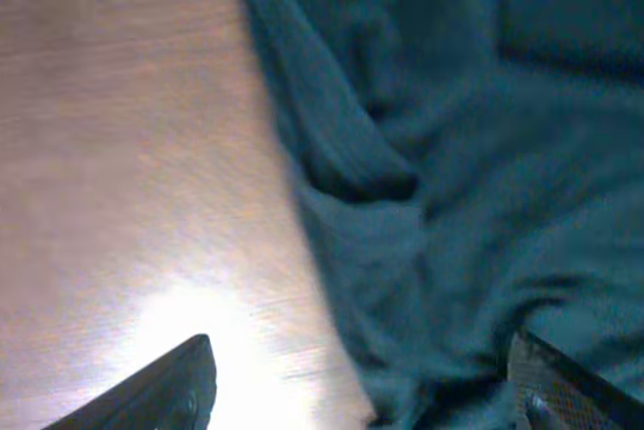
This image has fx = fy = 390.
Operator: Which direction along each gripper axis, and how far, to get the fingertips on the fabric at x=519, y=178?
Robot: Head 7.1 centimeters right, 1.0 centimeters up and 9.6 centimeters forward.
